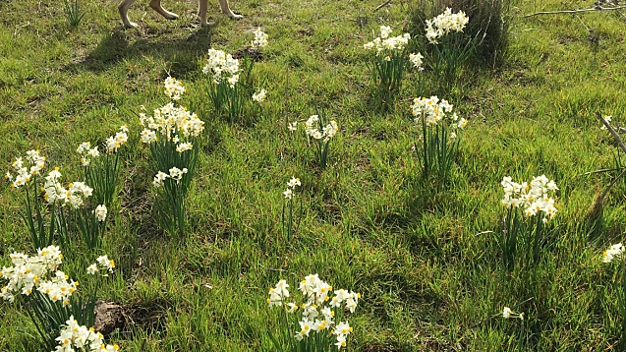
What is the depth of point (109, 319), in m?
2.855
